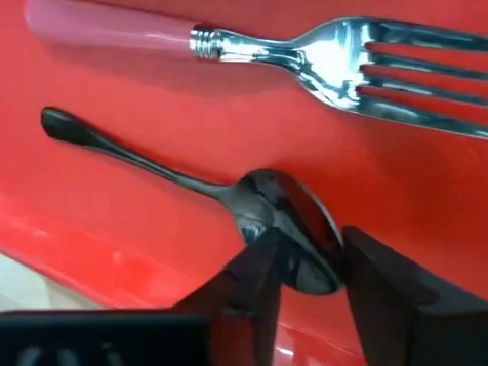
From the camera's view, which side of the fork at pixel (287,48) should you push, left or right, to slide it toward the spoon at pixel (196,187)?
right
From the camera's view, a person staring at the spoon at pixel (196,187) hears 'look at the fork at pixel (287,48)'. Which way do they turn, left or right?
right
